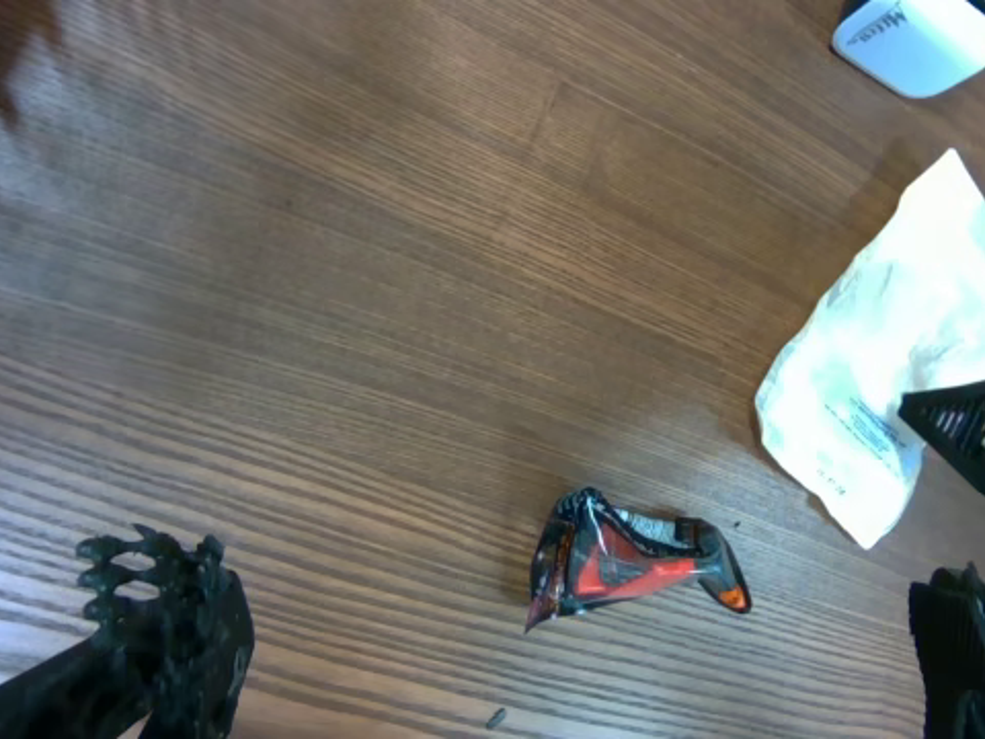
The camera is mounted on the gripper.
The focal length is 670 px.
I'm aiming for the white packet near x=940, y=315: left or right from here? Right!
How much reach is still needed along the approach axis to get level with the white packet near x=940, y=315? About 35.2 cm along the axis.
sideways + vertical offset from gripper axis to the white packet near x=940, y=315 Go 23.9 cm to the right and 9.2 cm down.
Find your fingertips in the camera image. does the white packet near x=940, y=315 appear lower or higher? In the camera image, the white packet near x=940, y=315 appears higher than the fingertips.
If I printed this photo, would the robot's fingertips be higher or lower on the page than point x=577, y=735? The robot's fingertips are higher in the photo.
